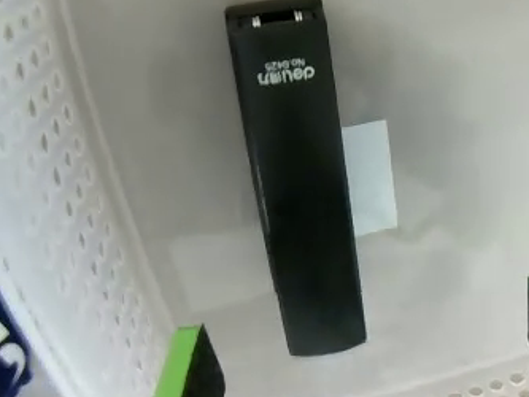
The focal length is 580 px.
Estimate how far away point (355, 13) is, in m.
0.207
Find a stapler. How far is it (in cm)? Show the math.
Position in the image: (296, 181)
Opposite edges: (254, 183), (345, 169)
Size in the image = sqrt((345 - 254)^2 + (183 - 169)^2) = 92 px
Physical size ≈ 3.1 cm
Depth = focal length * physical size / size in the image = 580 * 3.1 / 92 = 19.5 cm
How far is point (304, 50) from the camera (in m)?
0.176
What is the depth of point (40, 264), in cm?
16.0
